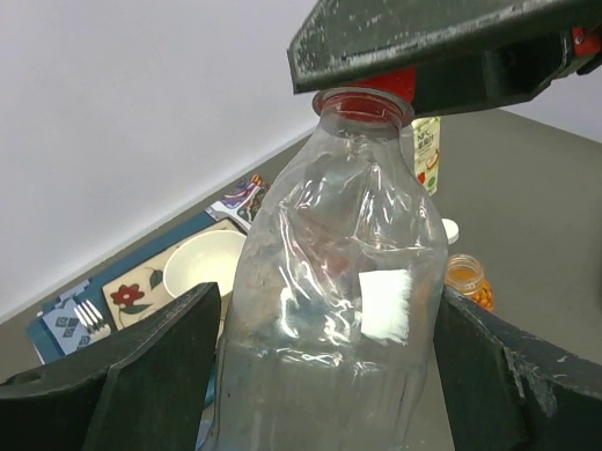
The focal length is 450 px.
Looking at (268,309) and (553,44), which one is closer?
(268,309)

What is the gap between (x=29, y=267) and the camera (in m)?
0.690

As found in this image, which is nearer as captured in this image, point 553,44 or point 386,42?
point 386,42

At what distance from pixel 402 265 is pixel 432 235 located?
13 millimetres

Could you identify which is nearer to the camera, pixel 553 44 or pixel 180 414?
pixel 180 414

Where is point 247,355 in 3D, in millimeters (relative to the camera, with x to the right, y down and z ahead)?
(-12, 29, 102)

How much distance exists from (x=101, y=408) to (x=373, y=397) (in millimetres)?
56

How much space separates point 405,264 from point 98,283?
0.651 metres

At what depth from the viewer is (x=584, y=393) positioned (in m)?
0.060

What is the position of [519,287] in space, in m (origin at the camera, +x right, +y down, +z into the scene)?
(0.263, 0.075, 0.530)

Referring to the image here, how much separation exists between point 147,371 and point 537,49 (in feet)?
0.526

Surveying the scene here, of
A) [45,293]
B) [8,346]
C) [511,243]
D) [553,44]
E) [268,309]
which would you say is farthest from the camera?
[45,293]

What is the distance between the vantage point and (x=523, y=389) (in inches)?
2.99

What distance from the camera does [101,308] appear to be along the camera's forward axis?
62.4cm

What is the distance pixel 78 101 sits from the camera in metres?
0.632

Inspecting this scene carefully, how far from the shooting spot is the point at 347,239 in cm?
10.2

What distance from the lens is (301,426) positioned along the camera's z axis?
10.1 cm

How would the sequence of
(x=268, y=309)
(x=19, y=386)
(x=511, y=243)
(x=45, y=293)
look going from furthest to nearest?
(x=45, y=293) → (x=511, y=243) → (x=268, y=309) → (x=19, y=386)

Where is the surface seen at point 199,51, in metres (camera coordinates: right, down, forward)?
(-0.154, -0.266, 0.703)

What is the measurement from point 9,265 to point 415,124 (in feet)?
1.977

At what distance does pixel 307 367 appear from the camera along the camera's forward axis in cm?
9.7

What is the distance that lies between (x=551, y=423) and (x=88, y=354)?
85 millimetres

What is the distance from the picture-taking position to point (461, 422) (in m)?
0.113
